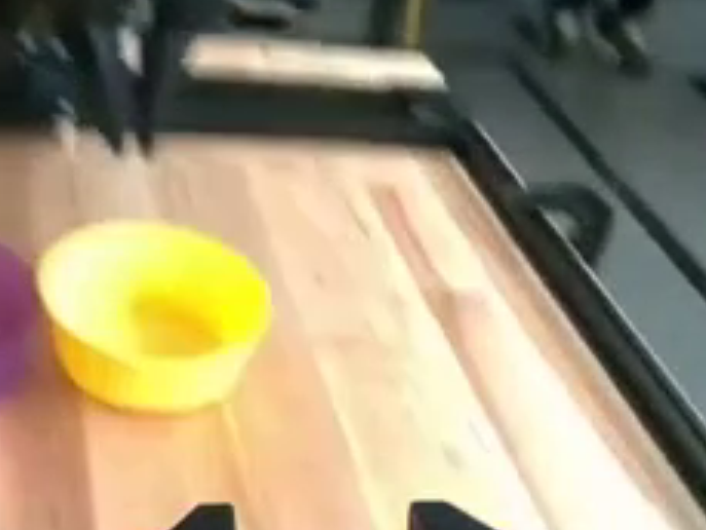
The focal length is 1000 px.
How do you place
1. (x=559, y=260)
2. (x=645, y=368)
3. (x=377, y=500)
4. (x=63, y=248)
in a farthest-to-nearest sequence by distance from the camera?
1. (x=559, y=260)
2. (x=645, y=368)
3. (x=63, y=248)
4. (x=377, y=500)

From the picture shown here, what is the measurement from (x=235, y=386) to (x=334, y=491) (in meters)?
0.085

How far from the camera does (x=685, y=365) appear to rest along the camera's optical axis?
2305 mm

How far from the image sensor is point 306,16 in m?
0.512

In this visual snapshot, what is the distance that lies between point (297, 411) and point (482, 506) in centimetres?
10.7

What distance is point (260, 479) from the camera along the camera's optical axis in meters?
0.481

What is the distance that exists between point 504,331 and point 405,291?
0.218 feet

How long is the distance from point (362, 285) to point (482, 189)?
7.22 inches

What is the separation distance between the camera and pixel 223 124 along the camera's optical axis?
0.764 meters

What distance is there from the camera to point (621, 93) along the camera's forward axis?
354.7 cm

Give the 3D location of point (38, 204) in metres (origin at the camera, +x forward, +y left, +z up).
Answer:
(0.635, 0.203, 0.039)

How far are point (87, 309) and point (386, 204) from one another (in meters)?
0.274

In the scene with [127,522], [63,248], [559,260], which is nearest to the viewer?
[127,522]

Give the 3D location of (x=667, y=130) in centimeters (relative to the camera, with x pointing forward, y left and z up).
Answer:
(335.4, -98.1, 41.2)

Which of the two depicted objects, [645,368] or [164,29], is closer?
[164,29]

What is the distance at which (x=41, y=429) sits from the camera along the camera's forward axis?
18.62 inches

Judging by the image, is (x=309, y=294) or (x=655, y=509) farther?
(x=309, y=294)

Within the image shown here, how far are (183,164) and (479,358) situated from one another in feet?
0.851

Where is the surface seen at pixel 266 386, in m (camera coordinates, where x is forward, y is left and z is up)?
(0.540, 0.047, -0.067)

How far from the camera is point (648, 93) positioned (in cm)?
360.5

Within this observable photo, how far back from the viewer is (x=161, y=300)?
550mm

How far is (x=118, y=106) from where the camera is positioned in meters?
0.460
